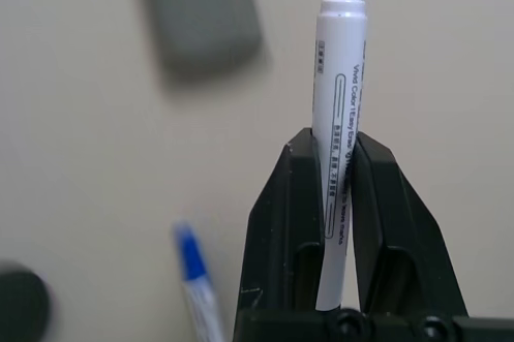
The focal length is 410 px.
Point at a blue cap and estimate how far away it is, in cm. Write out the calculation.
Location: (186, 241)
Edges: (181, 226), (196, 277)
Size in pixels = sqrt((196 - 181)^2 + (277 - 226)^2) = 53 px
Real size ≈ 3.1 cm
Distance from the camera = focal length * real size / size in pixels = 410 * 3.1 / 53 = 24.0 cm
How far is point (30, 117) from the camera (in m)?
0.252
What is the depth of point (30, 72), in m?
0.253
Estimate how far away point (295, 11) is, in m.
0.252
